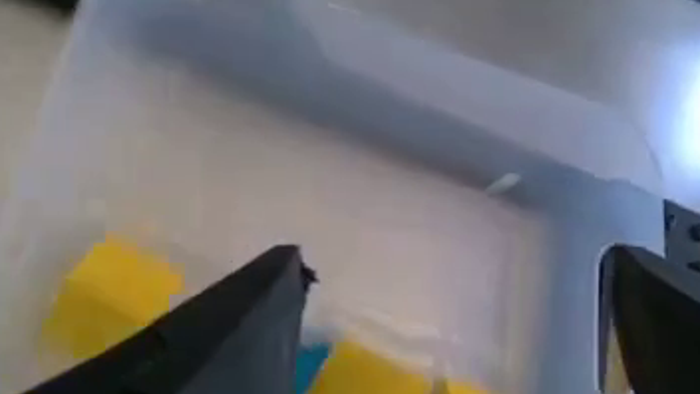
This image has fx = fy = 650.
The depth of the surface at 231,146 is 10.4in.
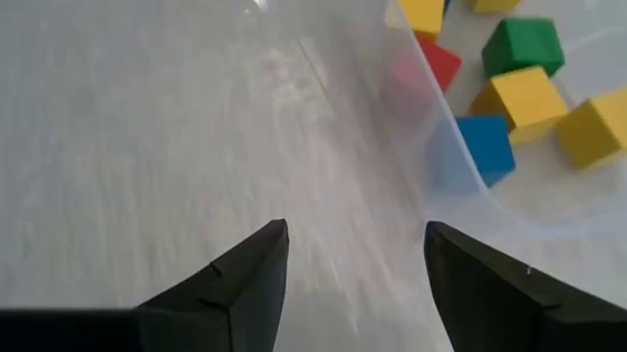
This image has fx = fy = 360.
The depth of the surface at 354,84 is 8.9in.
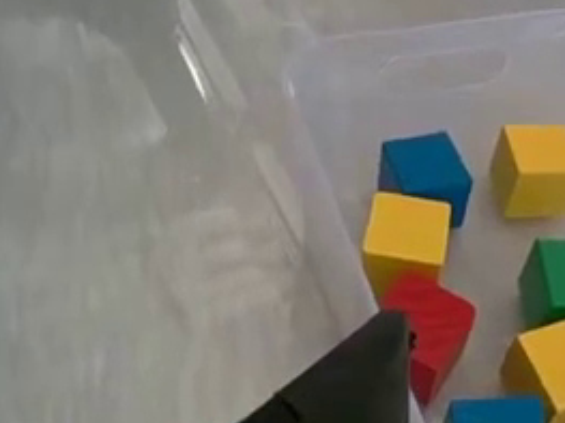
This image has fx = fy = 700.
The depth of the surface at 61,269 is 11.6in.
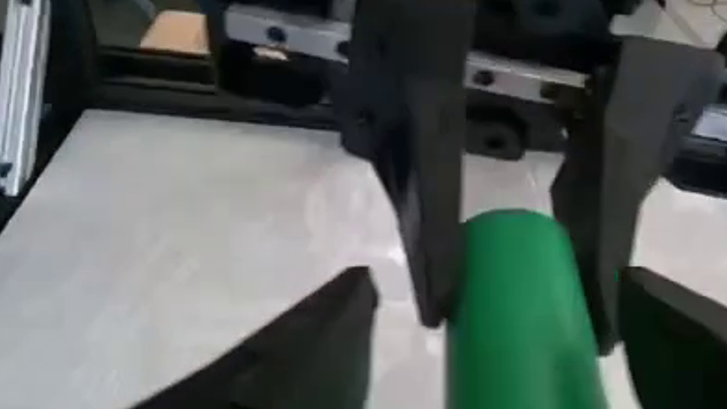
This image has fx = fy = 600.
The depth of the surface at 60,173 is 17.3in.
